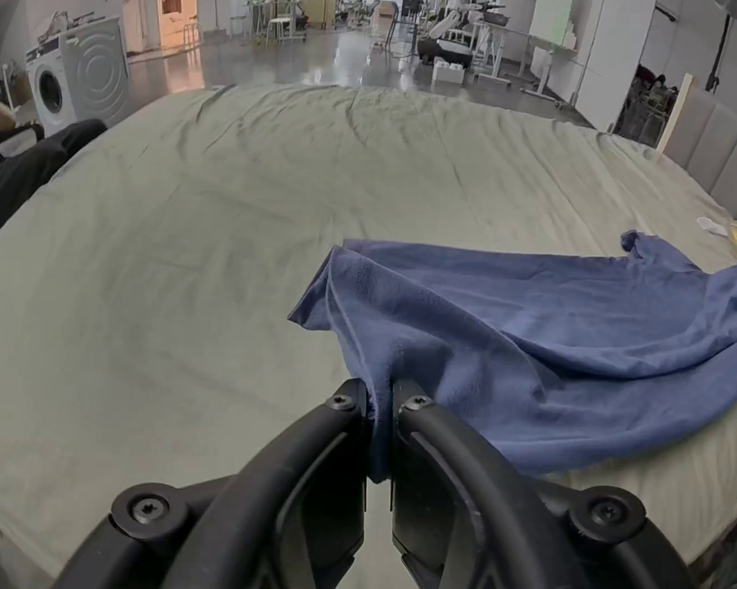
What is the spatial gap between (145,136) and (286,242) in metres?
0.554

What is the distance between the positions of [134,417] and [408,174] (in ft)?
1.651

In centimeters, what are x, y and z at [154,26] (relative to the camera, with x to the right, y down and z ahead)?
(-460.0, -527.4, 386.9)

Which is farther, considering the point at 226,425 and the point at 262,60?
the point at 262,60

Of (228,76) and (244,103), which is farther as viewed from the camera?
(228,76)

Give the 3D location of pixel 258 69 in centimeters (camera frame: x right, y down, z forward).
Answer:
(-135.6, -262.3, 294.8)

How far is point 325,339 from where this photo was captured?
0.982 ft

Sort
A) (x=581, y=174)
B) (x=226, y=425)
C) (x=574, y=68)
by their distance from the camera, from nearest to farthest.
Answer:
(x=226, y=425), (x=581, y=174), (x=574, y=68)

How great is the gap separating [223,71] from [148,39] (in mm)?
4047

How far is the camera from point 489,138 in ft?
2.108

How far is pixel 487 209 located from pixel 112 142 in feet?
2.806

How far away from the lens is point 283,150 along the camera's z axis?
0.526 metres

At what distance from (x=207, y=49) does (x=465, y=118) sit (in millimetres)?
5724

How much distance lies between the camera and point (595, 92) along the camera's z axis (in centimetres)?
215.2

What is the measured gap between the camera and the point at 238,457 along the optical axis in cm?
22.4

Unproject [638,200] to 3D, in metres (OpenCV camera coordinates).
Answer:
(0.645, -0.196, 0.547)

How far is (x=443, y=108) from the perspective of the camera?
2.452ft

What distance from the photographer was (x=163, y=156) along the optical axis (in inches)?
19.67

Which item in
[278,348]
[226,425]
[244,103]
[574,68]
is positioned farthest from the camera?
[574,68]

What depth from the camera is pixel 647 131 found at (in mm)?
2224

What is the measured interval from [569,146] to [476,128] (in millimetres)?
293

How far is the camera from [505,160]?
573 mm
